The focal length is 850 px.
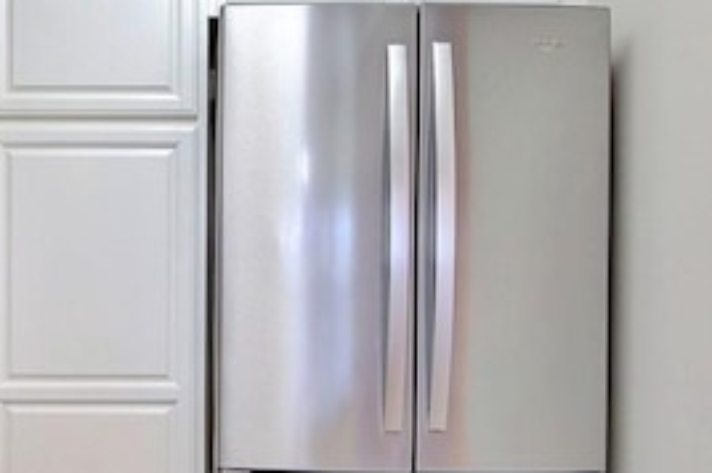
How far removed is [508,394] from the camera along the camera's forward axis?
79.5 inches

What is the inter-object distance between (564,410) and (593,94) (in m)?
0.72

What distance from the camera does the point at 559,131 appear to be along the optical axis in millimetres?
2061

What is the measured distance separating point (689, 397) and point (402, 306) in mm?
604

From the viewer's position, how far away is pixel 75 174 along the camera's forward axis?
209 centimetres

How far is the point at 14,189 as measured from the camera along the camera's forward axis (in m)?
2.06

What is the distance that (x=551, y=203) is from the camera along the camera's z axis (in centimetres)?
205

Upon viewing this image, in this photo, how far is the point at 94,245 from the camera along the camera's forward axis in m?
2.10

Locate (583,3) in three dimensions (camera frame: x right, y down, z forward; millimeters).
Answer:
(568, -603, 2384)

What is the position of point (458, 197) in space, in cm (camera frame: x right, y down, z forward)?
(22, -9, 200)

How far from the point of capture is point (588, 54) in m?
2.07

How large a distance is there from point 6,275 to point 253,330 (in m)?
0.68

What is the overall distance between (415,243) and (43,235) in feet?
3.03

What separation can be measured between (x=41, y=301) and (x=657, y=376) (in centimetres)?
145

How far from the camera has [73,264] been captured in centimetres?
208

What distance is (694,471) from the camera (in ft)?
6.23

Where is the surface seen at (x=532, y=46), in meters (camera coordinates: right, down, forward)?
(0.38, -0.43, 2.04)

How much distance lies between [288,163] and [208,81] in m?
0.42
